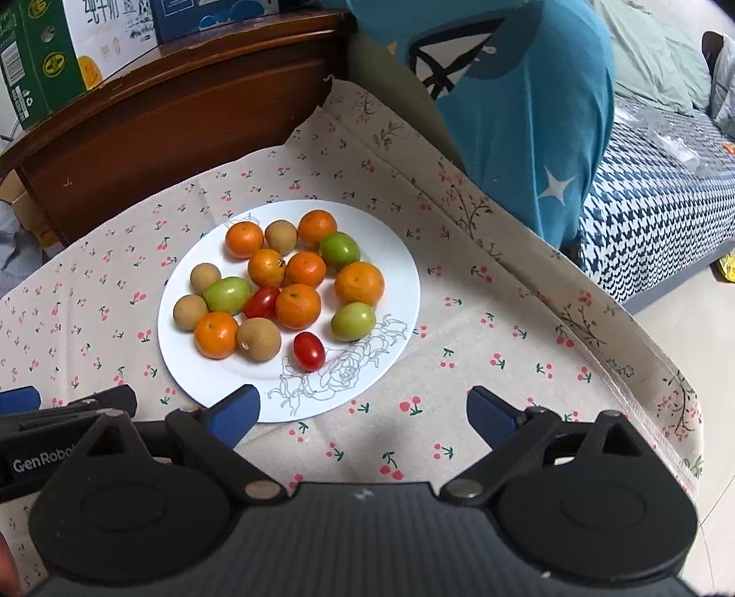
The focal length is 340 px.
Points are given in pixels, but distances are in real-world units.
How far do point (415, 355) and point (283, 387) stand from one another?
0.090 metres

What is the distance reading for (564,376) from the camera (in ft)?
0.689

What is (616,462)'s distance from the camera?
5.3cm

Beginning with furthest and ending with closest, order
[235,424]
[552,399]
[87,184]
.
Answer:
[87,184] → [552,399] → [235,424]

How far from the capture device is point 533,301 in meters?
0.225

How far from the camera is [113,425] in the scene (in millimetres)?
69

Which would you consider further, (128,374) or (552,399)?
(128,374)

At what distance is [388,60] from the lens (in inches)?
10.15

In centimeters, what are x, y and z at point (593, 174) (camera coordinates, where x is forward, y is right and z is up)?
(17.5, 15.2, 8.8)

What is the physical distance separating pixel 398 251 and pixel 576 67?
0.624 feet

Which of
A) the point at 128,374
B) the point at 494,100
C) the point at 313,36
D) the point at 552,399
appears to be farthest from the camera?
the point at 313,36

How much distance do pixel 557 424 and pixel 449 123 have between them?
20.4cm

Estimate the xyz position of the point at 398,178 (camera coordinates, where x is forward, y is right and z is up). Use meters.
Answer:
(0.296, 0.032, 0.118)

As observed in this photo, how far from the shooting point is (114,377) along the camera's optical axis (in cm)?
22.4

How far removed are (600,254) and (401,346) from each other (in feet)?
0.646

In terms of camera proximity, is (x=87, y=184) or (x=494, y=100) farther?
(x=87, y=184)

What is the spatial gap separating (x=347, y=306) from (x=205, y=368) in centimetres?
10.9

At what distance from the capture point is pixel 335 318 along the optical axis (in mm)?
226

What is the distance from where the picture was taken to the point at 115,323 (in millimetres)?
254

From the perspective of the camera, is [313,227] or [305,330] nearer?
[305,330]

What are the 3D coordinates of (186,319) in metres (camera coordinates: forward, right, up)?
(0.224, -0.127, -0.008)

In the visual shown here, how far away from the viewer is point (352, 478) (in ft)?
0.605

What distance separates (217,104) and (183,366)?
0.309 m
